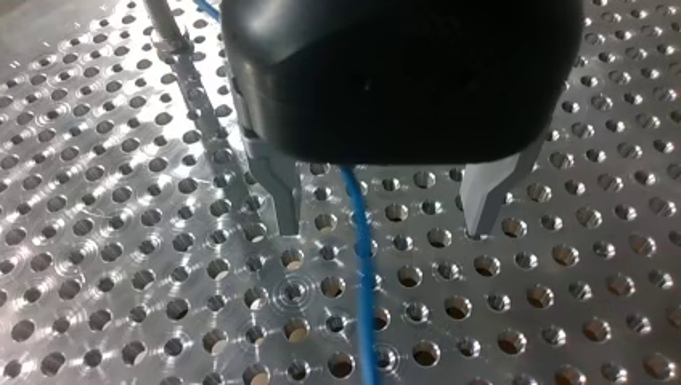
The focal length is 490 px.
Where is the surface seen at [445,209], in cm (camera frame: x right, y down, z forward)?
(3.9, 0.1, 19.3)

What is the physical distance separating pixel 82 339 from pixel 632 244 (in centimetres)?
20.2

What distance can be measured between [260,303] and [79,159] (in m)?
0.116

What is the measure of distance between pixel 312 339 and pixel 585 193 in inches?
4.70

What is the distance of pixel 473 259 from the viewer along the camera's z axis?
0.591 ft

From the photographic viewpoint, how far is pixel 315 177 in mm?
207

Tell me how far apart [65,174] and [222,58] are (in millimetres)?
95

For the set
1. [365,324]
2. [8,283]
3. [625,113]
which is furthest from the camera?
[625,113]

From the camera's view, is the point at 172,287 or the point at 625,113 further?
the point at 625,113

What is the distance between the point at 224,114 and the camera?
0.234 meters

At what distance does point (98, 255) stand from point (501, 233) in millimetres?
157

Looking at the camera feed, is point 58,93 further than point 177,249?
Yes

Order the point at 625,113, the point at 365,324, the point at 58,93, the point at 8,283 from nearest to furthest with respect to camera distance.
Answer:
1. the point at 365,324
2. the point at 8,283
3. the point at 625,113
4. the point at 58,93

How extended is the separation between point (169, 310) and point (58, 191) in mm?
83

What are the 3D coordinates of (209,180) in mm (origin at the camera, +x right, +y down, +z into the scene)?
(-59, -12, 211)

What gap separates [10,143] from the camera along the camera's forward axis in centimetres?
23.4

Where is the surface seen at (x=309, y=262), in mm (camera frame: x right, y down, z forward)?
(-14, 21, 185)

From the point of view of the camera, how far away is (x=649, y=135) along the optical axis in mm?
205

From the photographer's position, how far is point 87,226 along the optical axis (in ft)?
0.665

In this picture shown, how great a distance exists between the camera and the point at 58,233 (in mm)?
202

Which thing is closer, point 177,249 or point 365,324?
point 365,324

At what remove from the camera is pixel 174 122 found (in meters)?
0.232

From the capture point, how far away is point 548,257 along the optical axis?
17.8 cm
